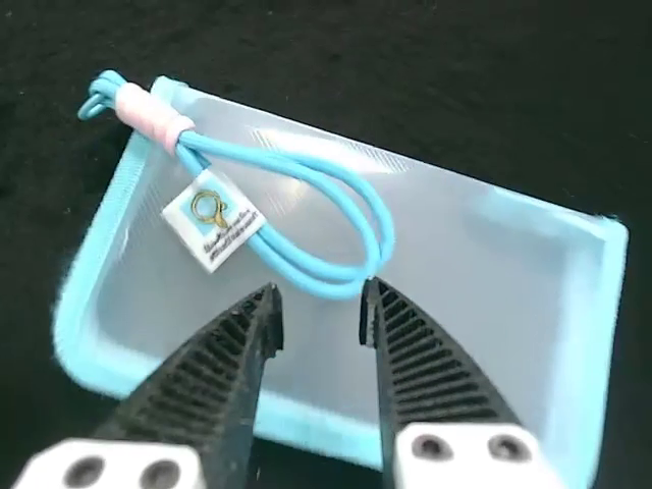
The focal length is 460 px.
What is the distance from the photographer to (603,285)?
0.724ft

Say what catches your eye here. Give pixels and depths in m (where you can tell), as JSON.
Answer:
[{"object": "blue cord", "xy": [326, 193]}, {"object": "white tag", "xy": [211, 219], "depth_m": 0.175}]

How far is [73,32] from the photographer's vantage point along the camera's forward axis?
0.735ft

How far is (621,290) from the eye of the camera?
0.226 m

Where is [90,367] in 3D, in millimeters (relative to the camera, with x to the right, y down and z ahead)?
(-88, 50, 180)

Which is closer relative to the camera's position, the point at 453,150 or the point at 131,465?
the point at 131,465

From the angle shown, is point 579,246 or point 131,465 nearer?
point 131,465

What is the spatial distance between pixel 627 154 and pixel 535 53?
74 mm

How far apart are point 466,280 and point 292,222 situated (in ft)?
0.273

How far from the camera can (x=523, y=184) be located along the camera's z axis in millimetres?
235

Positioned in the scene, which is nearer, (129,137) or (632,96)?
(129,137)

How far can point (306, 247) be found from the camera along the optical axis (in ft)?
0.680

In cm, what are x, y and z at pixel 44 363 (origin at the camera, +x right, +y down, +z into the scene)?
(-10.6, 4.8, 17.9)

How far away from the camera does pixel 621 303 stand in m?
0.224

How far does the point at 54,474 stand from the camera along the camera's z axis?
0.070m

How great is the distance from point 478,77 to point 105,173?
0.193 meters

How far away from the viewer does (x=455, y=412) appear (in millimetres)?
88

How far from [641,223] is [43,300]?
28.3 centimetres
